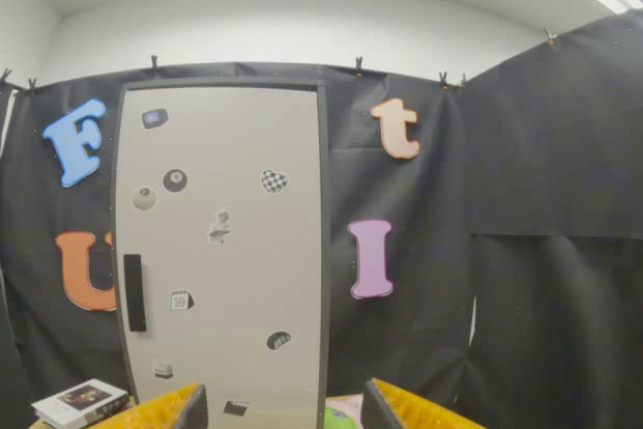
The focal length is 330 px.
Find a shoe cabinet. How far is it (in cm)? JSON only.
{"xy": [222, 264], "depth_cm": 57.6}
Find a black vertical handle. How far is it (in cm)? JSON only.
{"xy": [134, 292], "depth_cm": 55.5}
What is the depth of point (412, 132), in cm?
114.5
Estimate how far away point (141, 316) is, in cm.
55.7
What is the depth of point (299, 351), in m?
0.599
